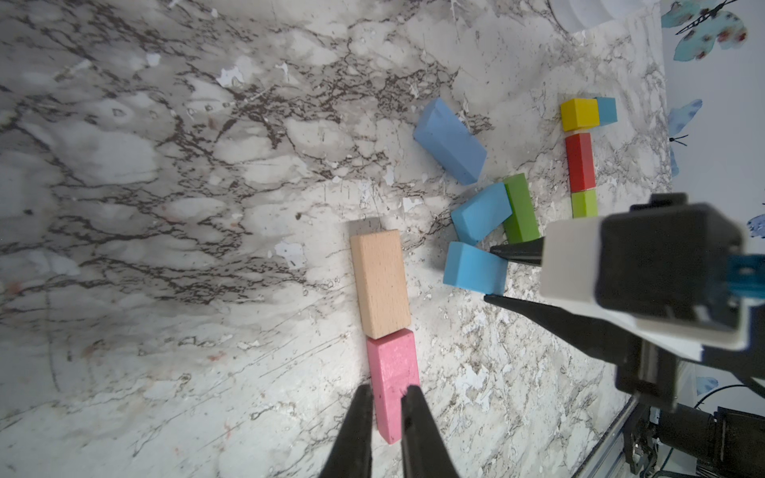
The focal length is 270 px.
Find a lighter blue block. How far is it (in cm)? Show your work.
Position in the image: (482, 214)
Edges: (471, 198), (494, 229)
Size in the image = sqrt((494 - 471)^2 + (229 - 198)^2) = 39 px
True size ≈ 3.2 cm
Depth = focal length * true size / size in the image = 270 * 3.2 / 39 = 22.2 cm
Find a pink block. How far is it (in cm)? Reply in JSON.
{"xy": [391, 352], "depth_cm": 16.6}
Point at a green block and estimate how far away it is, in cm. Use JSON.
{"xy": [522, 230], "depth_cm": 24.2}
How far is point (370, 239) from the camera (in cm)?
16.3
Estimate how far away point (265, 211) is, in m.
0.145
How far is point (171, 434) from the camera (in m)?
0.123
